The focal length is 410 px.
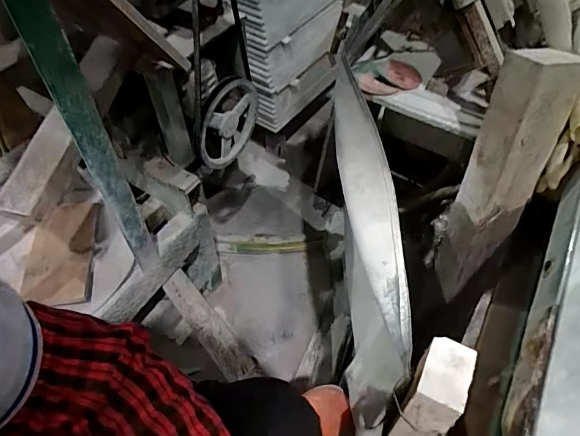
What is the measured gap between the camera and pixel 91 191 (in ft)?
2.965

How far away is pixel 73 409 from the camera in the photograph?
27.2 cm

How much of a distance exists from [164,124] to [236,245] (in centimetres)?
59.0

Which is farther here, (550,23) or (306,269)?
(306,269)

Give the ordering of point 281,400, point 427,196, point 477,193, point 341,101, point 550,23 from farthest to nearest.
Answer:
point 427,196
point 341,101
point 477,193
point 550,23
point 281,400

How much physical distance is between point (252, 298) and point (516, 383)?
888 millimetres

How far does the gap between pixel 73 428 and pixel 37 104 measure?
0.896 m

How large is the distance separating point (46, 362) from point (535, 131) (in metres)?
0.647

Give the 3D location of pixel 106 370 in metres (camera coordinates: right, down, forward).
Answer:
(-0.128, 0.106, 0.282)

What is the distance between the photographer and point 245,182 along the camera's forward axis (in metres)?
1.457

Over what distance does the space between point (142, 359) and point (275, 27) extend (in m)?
1.033

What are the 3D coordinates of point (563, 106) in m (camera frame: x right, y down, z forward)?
(0.386, -0.157, 0.574)

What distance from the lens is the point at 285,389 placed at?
402 mm

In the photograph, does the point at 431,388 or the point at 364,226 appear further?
the point at 364,226

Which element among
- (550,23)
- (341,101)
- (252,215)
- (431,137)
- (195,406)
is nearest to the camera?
(195,406)

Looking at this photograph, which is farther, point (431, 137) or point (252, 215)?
point (252, 215)

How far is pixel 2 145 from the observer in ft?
2.350

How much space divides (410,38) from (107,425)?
2.867ft

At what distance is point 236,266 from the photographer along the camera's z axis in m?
1.298

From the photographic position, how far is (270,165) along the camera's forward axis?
1.518 m

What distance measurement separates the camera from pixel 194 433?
305mm

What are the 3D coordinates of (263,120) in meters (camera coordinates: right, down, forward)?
(-0.089, -0.326, 1.355)

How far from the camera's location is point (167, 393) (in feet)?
1.010
